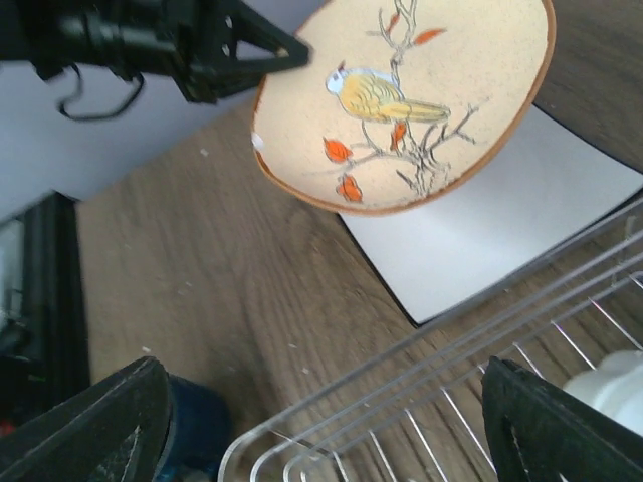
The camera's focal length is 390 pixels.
the on-screen vertical direction for getting the beige floral round plate at (414, 89) to the dish rack at (400, 421) is down
From the beige floral round plate at (414, 89), the jaws are off to the left as seen in the photo.
The correct sideways move for the gripper to avoid the dish rack at (400, 421) is to the left.
